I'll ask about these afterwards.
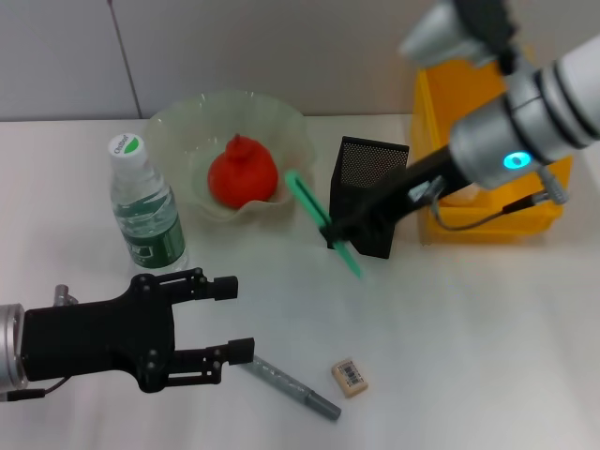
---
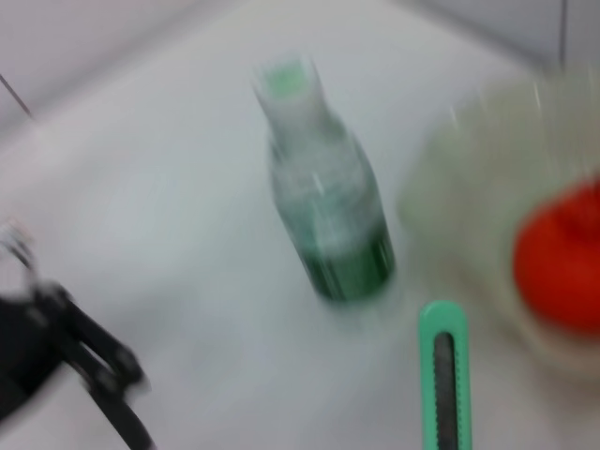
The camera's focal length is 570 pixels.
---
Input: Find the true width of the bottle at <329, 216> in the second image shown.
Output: 5.6 cm
